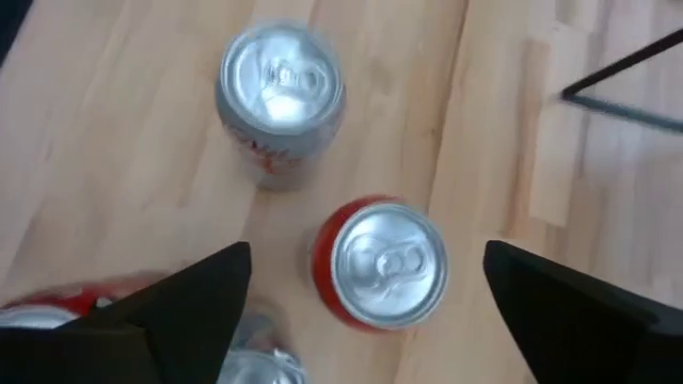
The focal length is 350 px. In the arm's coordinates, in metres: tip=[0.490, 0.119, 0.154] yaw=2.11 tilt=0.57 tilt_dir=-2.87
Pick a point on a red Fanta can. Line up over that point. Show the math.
Red Fanta can: pixel (386, 266)
Spot straight below the gripper: (350, 255)
Gap right in the picture: about 0.015 m
Gap up in the picture: about -0.004 m
Picture right, in the arm's axes = (cos(yaw), sin(yaw)) = (cos(2.11), sin(2.11)) = (-0.513, 0.858)
Picture up, in the arm's axes = (-sin(yaw), cos(yaw)) = (-0.858, -0.513)
Move = gap right * picture right + gap up * picture up = 0.015 * (-0.513, 0.858) + (-0.004) * (-0.858, -0.513) = (-0.004, 0.015) m
New position = tip + move = (0.490, 0.119) + (-0.004, 0.015) = (0.486, 0.134) m
Distance to move = sqrt((-0.004)^2 + 0.015^2) = 0.016 m
Lined up before the move (within 0.02 m)? 0.016 < 0.02, so yes
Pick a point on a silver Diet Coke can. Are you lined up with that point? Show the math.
Silver Diet Coke can: pixel (280, 91)
Spot straight below the gripper: (350, 255)
Gap right in the picture: about -0.030 m
Gap up in the picture: about 0.070 m
Picture right, in the arm's axes = (cos(yaw), sin(yaw)) = (cos(2.11), sin(2.11)) = (-0.513, 0.858)
Picture up, in the arm's axes = (-sin(yaw), cos(yaw)) = (-0.858, -0.513)
Move = gap right * picture right + gap up * picture up = -0.030 * (-0.513, 0.858) + 0.070 * (-0.858, -0.513) = (-0.045, -0.062) m
New position = tip + move = (0.490, 0.119) + (-0.045, -0.062) = (0.445, 0.057) m
Distance to move = sqrt((-0.045)^2 + (-0.062)^2) = 0.077 m
Lined up (within 0.02 m)? 0.077 >= 0.02, so no
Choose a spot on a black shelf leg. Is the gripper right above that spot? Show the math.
Black shelf leg: pixel (630, 61)
Spot straight below the gripper: (350, 255)
Gap right in the picture: about 0.242 m
Gap up in the picture: about 0.153 m
Picture right, in the arm's axes = (cos(yaw), sin(yaw)) = (cos(2.11), sin(2.11)) = (-0.513, 0.858)
Picture up, in the arm's axes = (-sin(yaw), cos(yaw)) = (-0.858, -0.513)
Move = gap right * picture right + gap up * picture up = 0.242 * (-0.513, 0.858) + 0.153 * (-0.858, -0.513) = (-0.255, 0.129) m
New position = tip + move = (0.490, 0.119) + (-0.255, 0.129) = (0.235, 0.248) m
Distance to move = sqrt((-0.255)^2 + 0.129^2) = 0.286 m
Lined up (within 0.02 m)? 0.286 >= 0.02, so no
